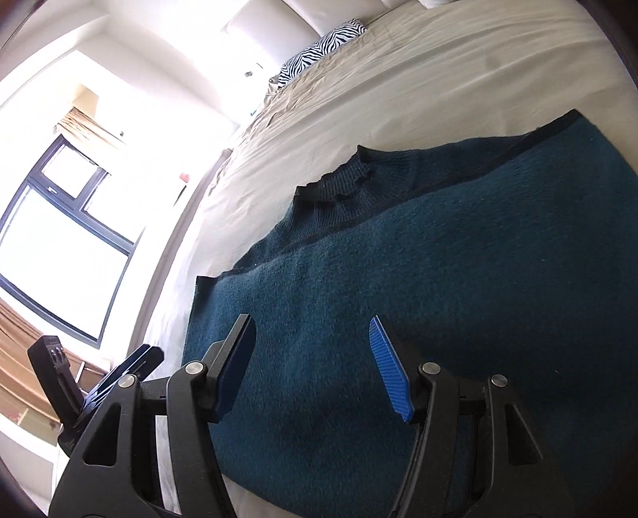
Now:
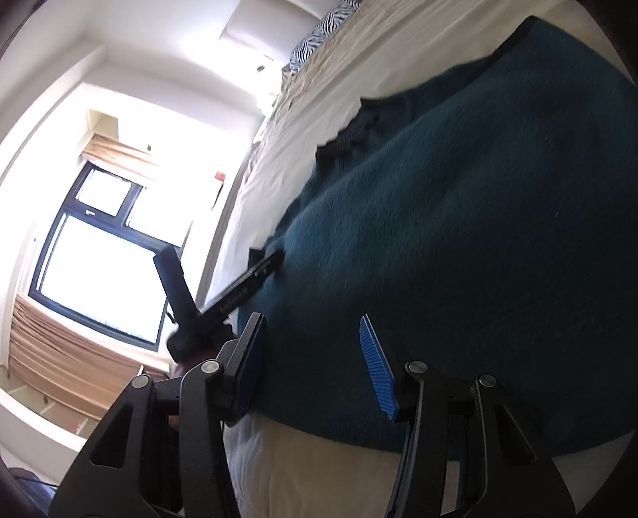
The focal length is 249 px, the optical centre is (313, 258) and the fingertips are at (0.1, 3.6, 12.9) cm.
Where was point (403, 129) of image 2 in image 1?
[404, 201]
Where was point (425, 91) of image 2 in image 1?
[436, 158]
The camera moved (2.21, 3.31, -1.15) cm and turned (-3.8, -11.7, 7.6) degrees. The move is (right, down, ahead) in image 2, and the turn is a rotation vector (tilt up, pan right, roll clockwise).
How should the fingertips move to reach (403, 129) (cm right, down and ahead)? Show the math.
Match in image 1: (404, 201)
Lens distortion: too large to triangulate
Depth by eye ≈ 18.2 cm
Right of the camera ≈ 7.7 cm
Down from the camera ≈ -11.1 cm
From the fingertips = (right, down, depth) − fingertips = (7.7, -11.1, 18.2) − (0.1, 3.6, 12.9) = (7.6, -14.7, 5.3) cm
Between the fingers? no
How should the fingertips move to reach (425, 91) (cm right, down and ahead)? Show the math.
Match in image 1: (436, 158)
Lens distortion: too large to triangulate
Depth by eye ≈ 17.6 cm
Right of the camera ≈ 10.5 cm
Down from the camera ≈ -15.8 cm
From the fingertips = (right, down, depth) − fingertips = (10.5, -15.8, 17.6) − (0.1, 3.6, 12.9) = (10.4, -19.4, 4.7) cm
Between the fingers? no
